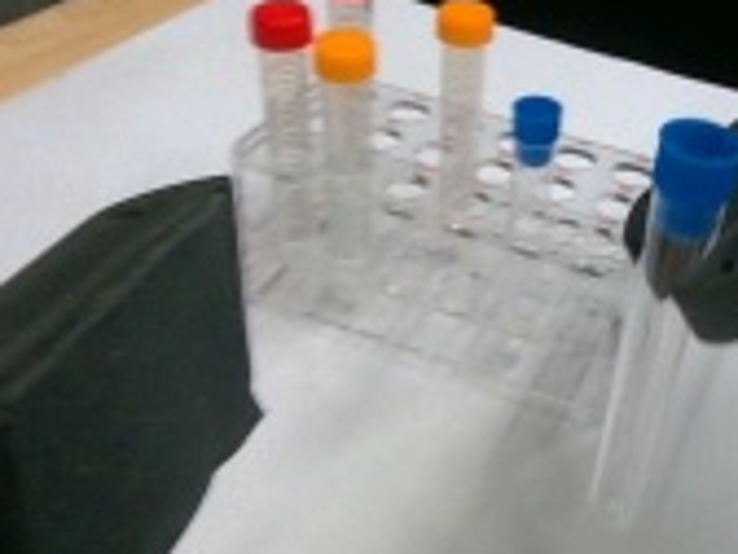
1. I want to know how far the spot at pixel 235,81 is from the camera. Measure in metres.
0.551 meters.
2. Q: distance between the spot at pixel 643,389 and the spot at pixel 235,81? Measure in metres.
0.391 meters.
3. I want to know how far the spot at pixel 217,525 is from the spot at pixel 72,318. Measure in metres.
0.263 meters.
4. Which of the spot at pixel 643,389 and the spot at pixel 6,323 is at the greater distance from the camera?
The spot at pixel 643,389.
5. please estimate depth for the spot at pixel 735,529
Measure in metres.
0.314 meters.
